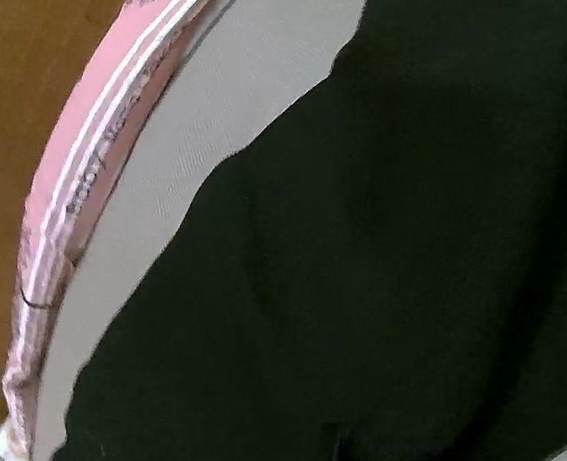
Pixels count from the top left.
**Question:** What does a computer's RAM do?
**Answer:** It temporarily holds the data and programs the computer is currently using.

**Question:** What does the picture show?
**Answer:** It shows a black cloth on a grey surface, with pink striped fabric and a brown surface at the upper left.

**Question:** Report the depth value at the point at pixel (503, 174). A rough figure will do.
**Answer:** approx. 0.11 metres

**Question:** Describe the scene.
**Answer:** A large piece of black fabric lies across a grey surface and fills most of the view. Along the upper left is a strip of pink fabric with white stripes and some dark lettering or pattern. Beyond it, a brown surface shows in the corner.

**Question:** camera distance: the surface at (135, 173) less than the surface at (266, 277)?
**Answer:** no

